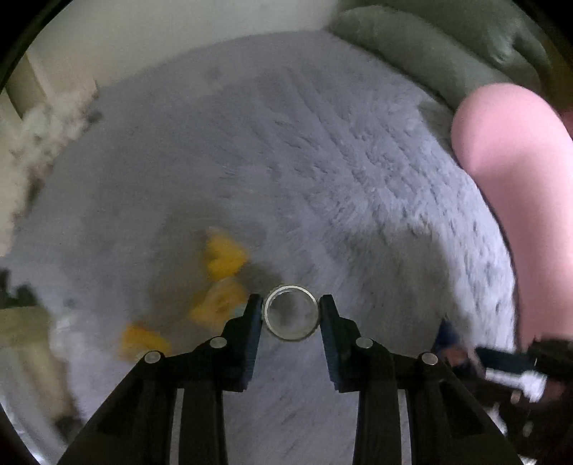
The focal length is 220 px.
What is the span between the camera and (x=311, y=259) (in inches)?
7.43

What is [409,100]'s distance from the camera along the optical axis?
30.4 cm

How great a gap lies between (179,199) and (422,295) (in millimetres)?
262

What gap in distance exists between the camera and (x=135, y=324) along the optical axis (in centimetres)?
16.3

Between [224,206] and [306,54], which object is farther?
[306,54]

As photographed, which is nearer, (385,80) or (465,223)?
(465,223)

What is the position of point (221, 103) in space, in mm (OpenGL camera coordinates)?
(-109, 225, -289)

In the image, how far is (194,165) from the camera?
0.23m

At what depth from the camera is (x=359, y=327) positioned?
0.17m

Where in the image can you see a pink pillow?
(512, 172)

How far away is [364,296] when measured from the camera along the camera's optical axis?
0.18 meters

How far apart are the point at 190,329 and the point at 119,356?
3.71 inches

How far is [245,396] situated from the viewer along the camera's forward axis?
0.475ft

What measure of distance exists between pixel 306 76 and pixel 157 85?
14.44 inches

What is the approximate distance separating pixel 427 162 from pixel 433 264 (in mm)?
144

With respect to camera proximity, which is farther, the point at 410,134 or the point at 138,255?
the point at 410,134

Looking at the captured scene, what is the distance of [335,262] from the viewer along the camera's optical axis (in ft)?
0.61

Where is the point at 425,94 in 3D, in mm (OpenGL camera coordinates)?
(283, 315, -321)
